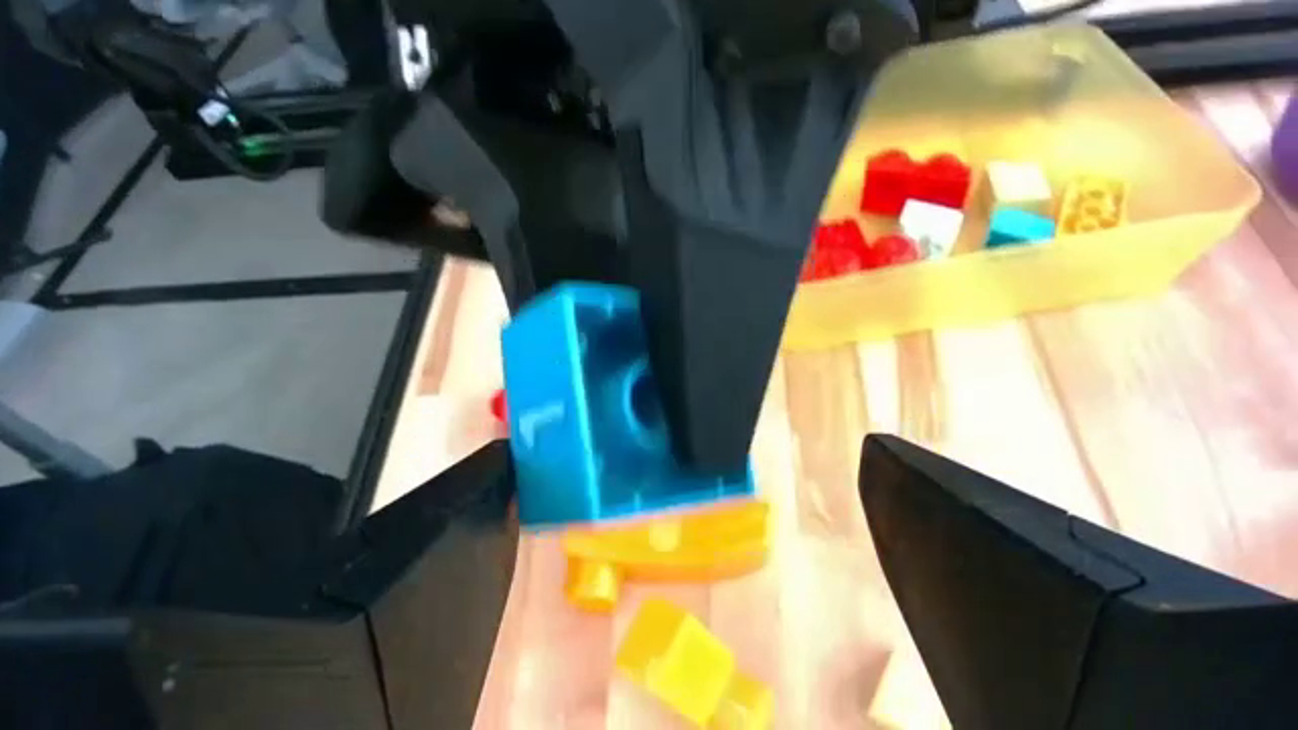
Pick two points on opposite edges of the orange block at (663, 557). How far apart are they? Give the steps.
Real size ≈ 9.2 cm
Edge pixels: (569, 574), (769, 539)
Size in the image = √((769 − 569)² + (574 − 539)²) = 203 px
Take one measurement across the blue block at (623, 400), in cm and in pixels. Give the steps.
Real size ≈ 3.2 cm
Edge pixels: (609, 286), (638, 513)
Size in the image = √((638 − 609)² + (513 − 286)²) = 229 px
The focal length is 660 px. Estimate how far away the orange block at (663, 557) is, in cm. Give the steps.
Distance = focal length × real size ÷ size in the image = 660 × 9.2 ÷ 203 = 29.9 cm
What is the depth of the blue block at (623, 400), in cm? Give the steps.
Distance = focal length × real size ÷ size in the image = 660 × 3.2 ÷ 229 = 9.2 cm
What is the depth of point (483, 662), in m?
0.09
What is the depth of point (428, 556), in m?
0.07
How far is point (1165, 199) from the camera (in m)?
0.40
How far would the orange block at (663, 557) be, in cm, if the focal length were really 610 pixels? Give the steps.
Distance = focal length × real size ÷ size in the image = 610 × 9.2 ÷ 203 = 27.6 cm
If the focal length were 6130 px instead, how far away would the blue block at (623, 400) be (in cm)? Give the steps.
Distance = focal length × real size ÷ size in the image = 6130 × 3.2 ÷ 229 = 85.7 cm
